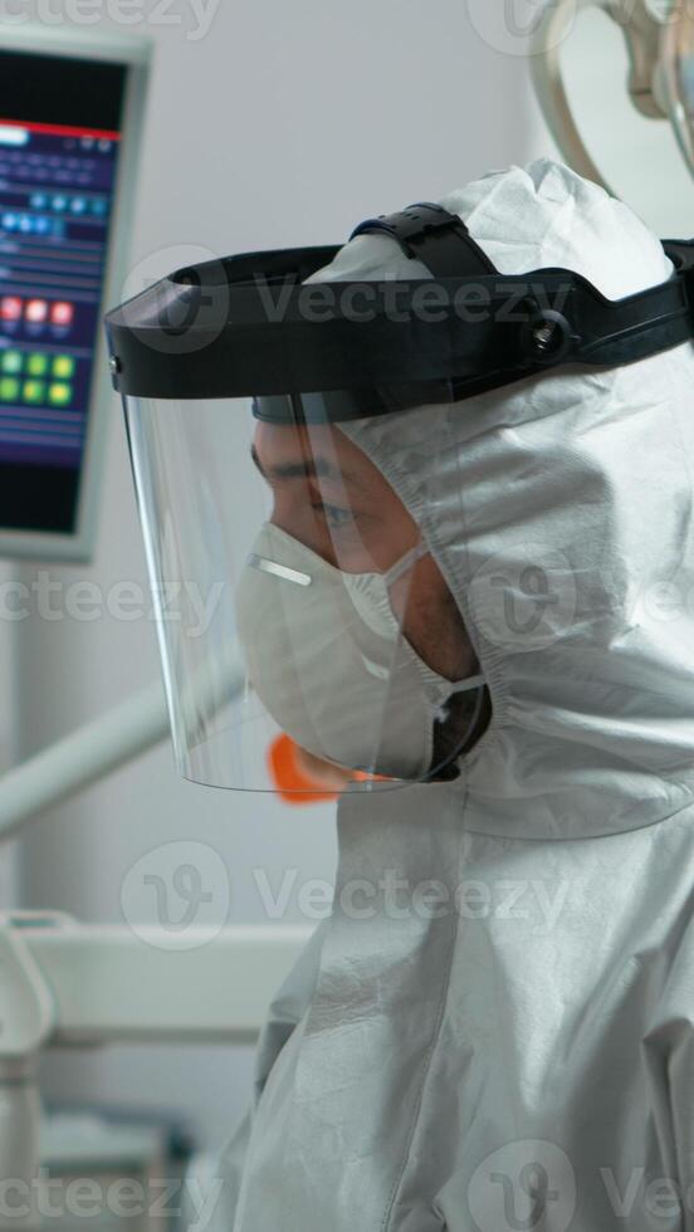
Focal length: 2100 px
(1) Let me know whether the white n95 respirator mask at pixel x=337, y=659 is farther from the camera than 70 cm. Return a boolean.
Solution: True
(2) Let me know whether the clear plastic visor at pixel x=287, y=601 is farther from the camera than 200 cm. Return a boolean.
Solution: False
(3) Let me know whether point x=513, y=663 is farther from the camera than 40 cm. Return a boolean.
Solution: True
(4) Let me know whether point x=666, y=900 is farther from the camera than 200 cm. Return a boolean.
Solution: False
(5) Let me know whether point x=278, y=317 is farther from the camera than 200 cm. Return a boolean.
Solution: False
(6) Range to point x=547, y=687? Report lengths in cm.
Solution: 95.5
